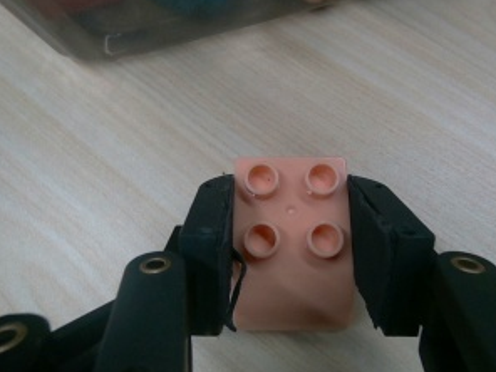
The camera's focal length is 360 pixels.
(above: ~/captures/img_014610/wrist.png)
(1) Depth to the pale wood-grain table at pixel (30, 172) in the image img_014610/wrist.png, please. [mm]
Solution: 134 mm
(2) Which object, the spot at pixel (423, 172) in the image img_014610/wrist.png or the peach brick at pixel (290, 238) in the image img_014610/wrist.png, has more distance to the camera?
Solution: the spot at pixel (423, 172) in the image img_014610/wrist.png
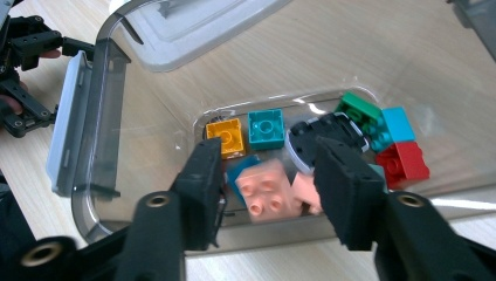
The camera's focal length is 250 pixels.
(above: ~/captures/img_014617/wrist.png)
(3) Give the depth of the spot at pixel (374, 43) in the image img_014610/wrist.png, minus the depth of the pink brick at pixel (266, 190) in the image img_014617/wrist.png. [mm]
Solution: -60 mm
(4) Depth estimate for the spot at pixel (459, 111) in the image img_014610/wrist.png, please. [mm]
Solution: 125 mm
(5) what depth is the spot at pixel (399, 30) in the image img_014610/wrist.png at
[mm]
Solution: 137 mm
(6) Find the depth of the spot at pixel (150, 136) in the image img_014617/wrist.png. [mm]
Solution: 195 mm
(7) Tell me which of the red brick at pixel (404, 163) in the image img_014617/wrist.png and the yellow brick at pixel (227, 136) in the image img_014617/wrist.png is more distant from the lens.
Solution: the yellow brick
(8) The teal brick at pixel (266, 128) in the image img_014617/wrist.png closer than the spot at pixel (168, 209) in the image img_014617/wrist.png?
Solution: no
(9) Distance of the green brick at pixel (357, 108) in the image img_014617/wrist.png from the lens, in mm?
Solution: 210 mm
